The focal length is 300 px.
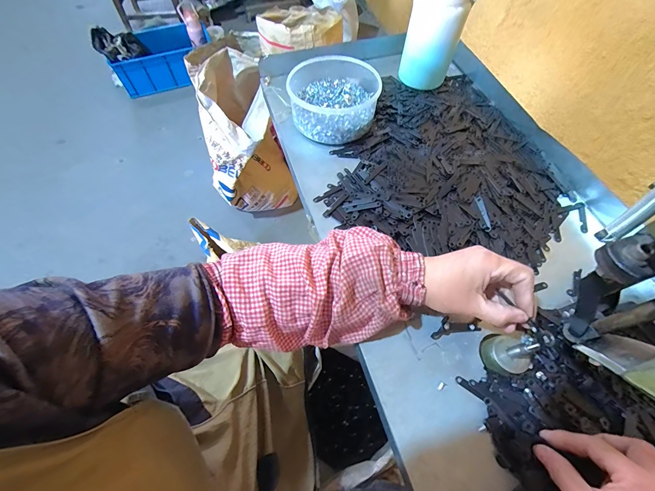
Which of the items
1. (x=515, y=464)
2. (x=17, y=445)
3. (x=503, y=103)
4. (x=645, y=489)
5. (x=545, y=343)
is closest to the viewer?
(x=17, y=445)

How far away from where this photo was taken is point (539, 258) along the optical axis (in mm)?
400

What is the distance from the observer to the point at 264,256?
1.068ft

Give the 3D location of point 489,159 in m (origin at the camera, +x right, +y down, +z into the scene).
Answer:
(0.251, -0.134, 0.458)

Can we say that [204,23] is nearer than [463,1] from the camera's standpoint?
No

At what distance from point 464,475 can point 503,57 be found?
5.316 ft

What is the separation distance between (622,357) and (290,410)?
484mm

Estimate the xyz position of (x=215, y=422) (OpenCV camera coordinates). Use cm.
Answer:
(-15.6, 24.7, 41.2)

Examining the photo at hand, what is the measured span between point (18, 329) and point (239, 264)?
17.0 centimetres

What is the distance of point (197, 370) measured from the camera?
1.617ft

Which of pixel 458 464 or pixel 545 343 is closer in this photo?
pixel 458 464

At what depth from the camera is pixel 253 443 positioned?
1.403 feet

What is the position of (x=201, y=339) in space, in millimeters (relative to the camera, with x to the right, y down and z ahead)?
(-121, 90, 282)

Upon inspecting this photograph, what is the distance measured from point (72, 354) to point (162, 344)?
0.202 feet

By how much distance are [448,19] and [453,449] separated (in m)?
0.593

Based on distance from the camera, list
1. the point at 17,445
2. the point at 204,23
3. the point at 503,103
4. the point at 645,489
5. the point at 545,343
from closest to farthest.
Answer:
1. the point at 17,445
2. the point at 645,489
3. the point at 545,343
4. the point at 503,103
5. the point at 204,23

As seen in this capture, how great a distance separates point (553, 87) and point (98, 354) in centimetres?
157.8

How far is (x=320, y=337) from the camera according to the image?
12.97 inches

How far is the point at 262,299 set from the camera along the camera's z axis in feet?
1.016

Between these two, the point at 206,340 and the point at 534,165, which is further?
the point at 534,165

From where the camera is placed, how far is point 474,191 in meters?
0.423

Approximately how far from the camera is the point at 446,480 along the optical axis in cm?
28.0

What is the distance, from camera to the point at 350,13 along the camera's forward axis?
1.864m
